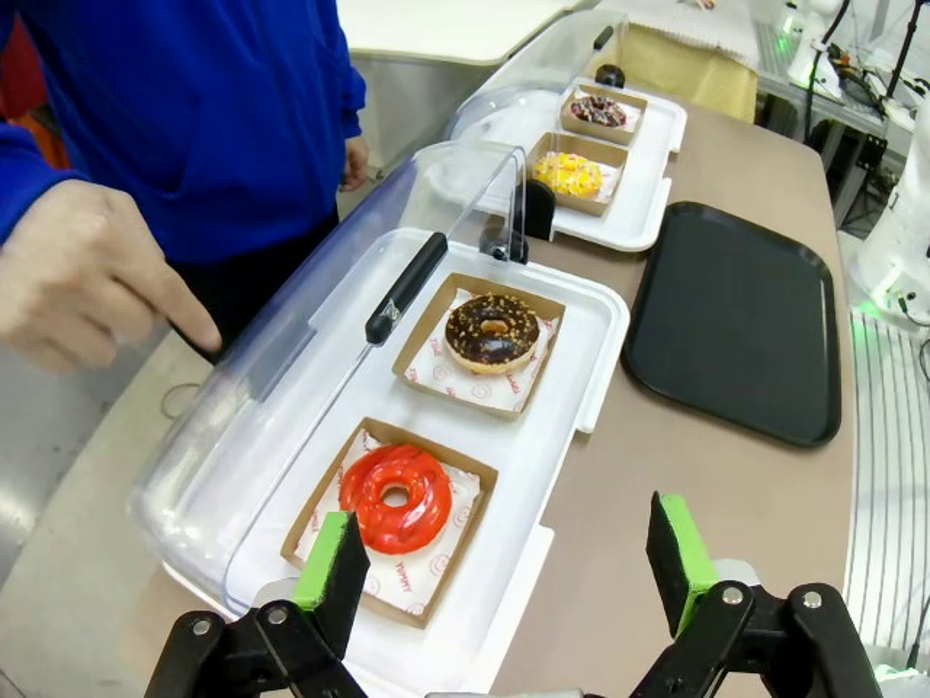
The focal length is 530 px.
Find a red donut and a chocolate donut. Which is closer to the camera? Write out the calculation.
Red donut: at (409, 527), depth ~ 39.2 cm
Chocolate donut: at (491, 330), depth ~ 52.0 cm
Depths: 39.2 < 52.0
Answer: red donut
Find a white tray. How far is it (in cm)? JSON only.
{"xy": [628, 226], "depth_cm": 65.4}
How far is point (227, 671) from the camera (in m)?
0.084
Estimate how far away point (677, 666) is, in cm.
7.1
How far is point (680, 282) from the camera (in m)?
0.602
